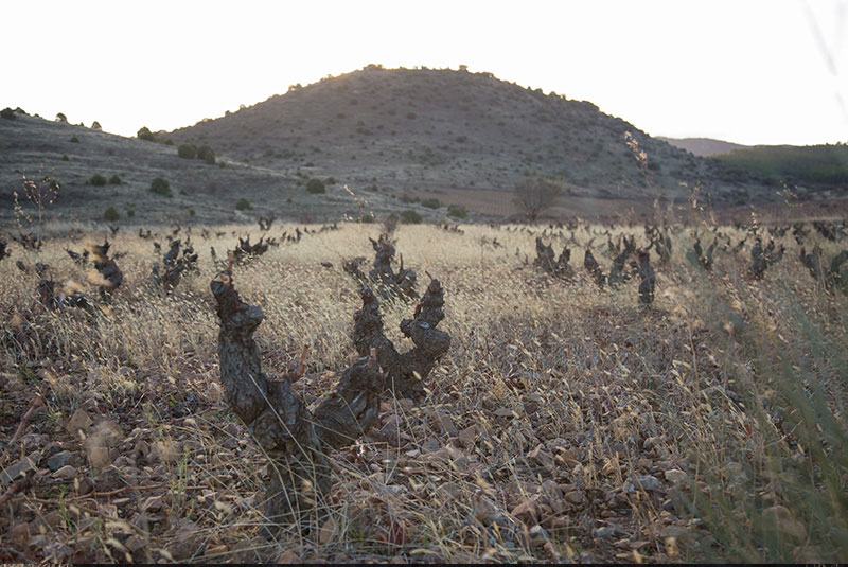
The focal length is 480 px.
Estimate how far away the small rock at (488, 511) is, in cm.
218.4
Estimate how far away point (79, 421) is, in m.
3.162
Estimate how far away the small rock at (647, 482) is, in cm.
247.9
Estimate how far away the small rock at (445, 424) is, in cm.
313.5
